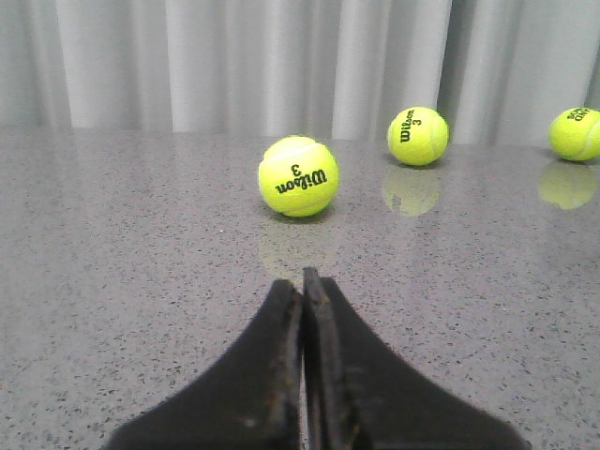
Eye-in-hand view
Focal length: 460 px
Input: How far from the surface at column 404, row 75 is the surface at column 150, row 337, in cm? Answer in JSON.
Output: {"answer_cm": 48.9}
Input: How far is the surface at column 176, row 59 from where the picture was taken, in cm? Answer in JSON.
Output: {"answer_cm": 57.9}
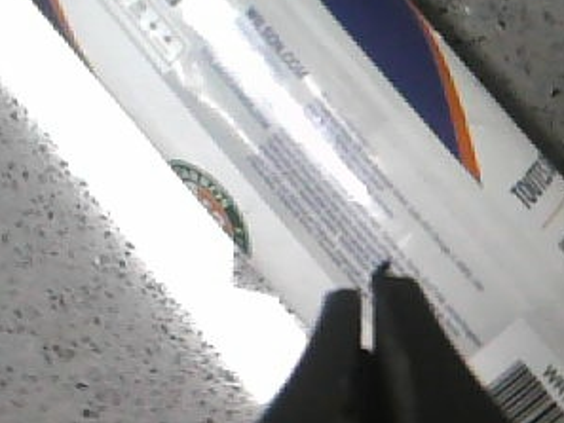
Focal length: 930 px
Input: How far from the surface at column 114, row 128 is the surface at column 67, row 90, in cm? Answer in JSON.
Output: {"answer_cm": 1.7}
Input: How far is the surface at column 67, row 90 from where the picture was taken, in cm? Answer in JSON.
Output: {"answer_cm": 26.5}
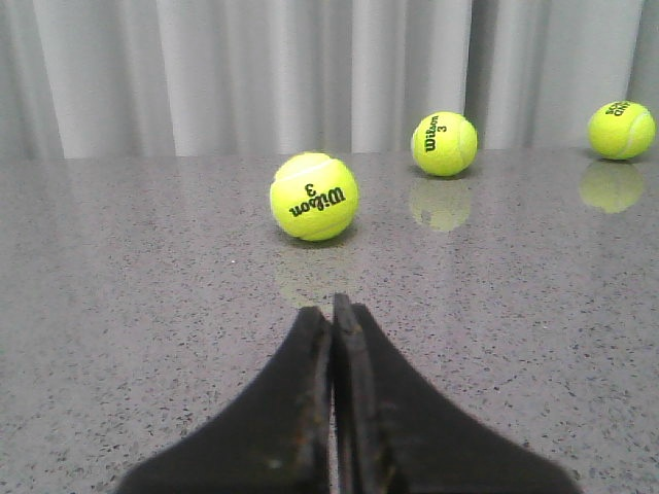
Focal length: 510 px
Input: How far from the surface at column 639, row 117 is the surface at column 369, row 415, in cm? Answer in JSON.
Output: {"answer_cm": 57.4}
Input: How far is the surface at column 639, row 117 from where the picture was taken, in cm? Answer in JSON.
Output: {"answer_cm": 52.8}
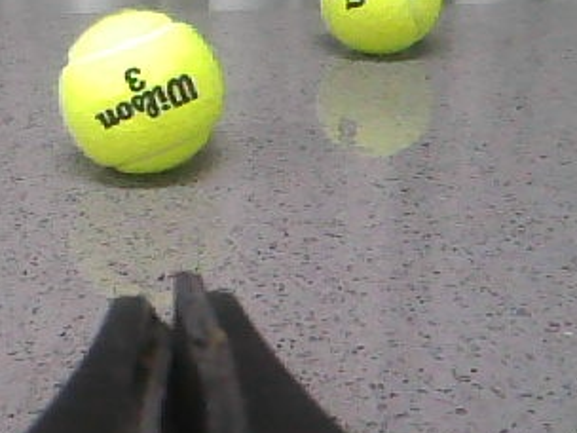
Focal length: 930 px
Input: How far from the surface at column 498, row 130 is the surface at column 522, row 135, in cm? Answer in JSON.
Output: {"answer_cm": 1.1}
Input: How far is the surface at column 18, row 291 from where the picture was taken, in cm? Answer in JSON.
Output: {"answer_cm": 28.7}
